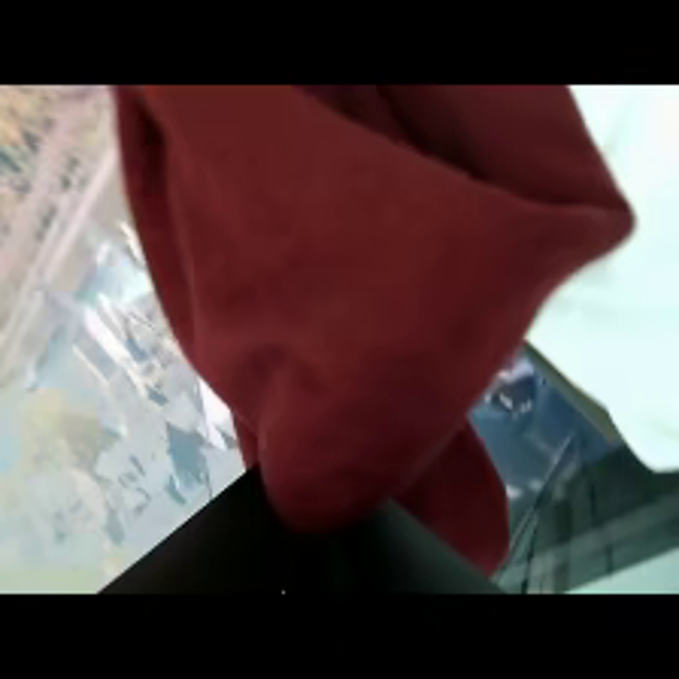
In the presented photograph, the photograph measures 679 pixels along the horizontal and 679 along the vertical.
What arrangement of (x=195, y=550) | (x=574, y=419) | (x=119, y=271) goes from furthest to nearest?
(x=119, y=271)
(x=574, y=419)
(x=195, y=550)

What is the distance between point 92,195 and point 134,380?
6.46 inches

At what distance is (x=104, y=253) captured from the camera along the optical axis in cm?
57.0

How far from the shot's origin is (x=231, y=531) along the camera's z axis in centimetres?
14.2

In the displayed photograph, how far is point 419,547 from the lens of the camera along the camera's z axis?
0.136 m

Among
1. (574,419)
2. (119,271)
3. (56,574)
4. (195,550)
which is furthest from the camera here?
(56,574)

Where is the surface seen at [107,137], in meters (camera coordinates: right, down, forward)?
(-0.138, -0.177, 0.514)

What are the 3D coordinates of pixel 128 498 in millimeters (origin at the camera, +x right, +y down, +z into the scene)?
(-170, 125, 712)

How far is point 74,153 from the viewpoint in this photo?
21.21 inches

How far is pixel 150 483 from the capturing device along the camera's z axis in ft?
2.234

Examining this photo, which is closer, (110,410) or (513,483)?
(513,483)

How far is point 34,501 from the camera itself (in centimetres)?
81.9

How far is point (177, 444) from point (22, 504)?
31.7 centimetres

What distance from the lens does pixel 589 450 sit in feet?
1.353

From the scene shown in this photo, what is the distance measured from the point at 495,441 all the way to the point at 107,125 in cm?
35.3

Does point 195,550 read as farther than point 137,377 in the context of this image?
No

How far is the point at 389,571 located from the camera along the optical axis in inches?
5.05

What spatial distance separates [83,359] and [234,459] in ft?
0.582

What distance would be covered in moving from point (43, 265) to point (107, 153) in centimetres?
14.5

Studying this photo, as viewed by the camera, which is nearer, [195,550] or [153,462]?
[195,550]

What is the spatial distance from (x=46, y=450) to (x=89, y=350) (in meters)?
0.176

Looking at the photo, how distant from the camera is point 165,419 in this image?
0.623 m

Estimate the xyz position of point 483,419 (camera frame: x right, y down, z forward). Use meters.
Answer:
(0.118, 0.027, 0.435)
